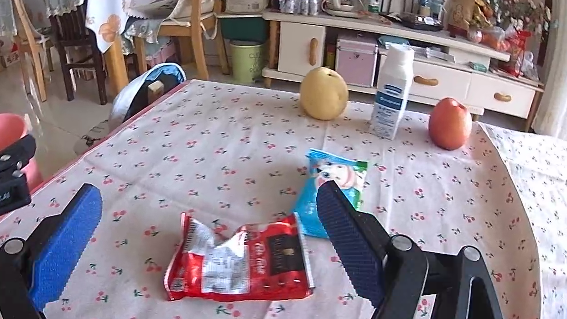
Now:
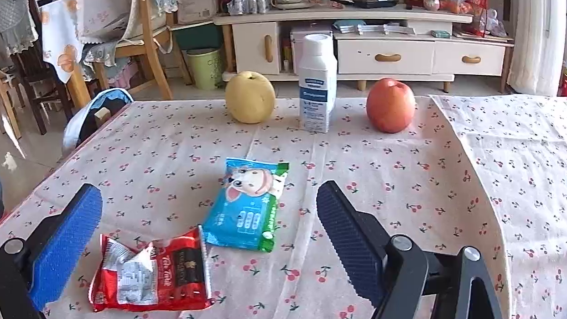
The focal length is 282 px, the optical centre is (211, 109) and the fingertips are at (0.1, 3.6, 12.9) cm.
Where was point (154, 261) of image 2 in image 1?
[246, 247]
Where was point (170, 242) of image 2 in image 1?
[266, 227]
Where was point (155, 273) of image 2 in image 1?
[247, 260]
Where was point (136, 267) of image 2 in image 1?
[226, 252]
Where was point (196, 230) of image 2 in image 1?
[291, 216]
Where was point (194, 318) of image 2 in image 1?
[284, 308]
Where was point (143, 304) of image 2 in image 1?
[231, 293]
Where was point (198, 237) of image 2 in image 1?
[295, 224]
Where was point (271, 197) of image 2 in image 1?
[356, 192]
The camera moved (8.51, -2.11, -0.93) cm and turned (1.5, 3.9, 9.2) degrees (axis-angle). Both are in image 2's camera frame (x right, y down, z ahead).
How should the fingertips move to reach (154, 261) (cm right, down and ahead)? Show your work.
In image 1: (246, 247)
Lens distortion: too large to triangulate
Depth ~ 22.4 cm
Right of the camera ~ -5.2 cm
Down from the camera ~ 13.7 cm
Offset = (right, down, depth) - fingertips = (-5.2, 13.7, 22.4) - (0.1, 3.6, 12.9) = (-5.3, 10.1, 9.5) cm
If I closed now, would that point be between the fingertips? no
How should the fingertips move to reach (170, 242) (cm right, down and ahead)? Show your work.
In image 1: (266, 227)
Lens distortion: too large to triangulate
Depth ~ 23.4 cm
Right of the camera ~ -3.8 cm
Down from the camera ~ 12.1 cm
Offset = (right, down, depth) - fingertips = (-3.8, 12.1, 23.4) - (0.1, 3.6, 12.9) = (-3.9, 8.5, 10.5) cm
If I closed now, would that point be between the fingertips? no
